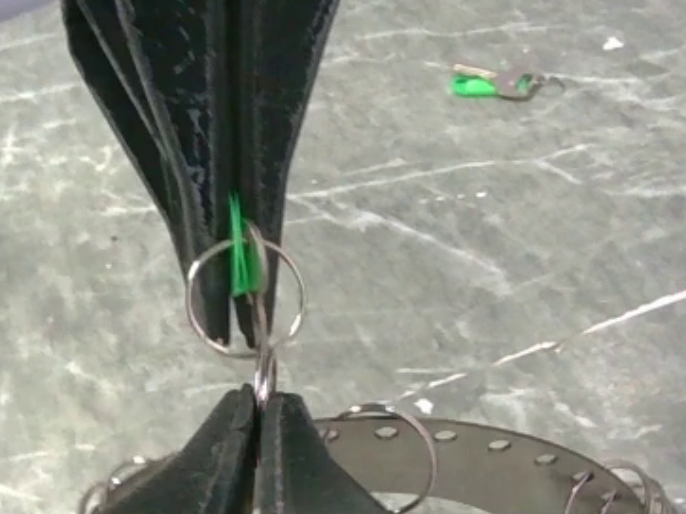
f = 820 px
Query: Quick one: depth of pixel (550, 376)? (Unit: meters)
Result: Somewhere near 0.350 m.
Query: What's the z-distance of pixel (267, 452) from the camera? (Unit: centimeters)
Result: Looks like 11.0 cm.
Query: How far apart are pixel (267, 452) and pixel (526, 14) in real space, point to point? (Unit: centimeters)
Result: Somewhere around 47.1 cm.
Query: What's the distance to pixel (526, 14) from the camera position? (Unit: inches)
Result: Roughly 20.8 in from the viewpoint.
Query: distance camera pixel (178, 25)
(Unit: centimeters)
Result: 13.5 cm from the camera.
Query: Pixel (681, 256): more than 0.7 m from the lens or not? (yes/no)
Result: no
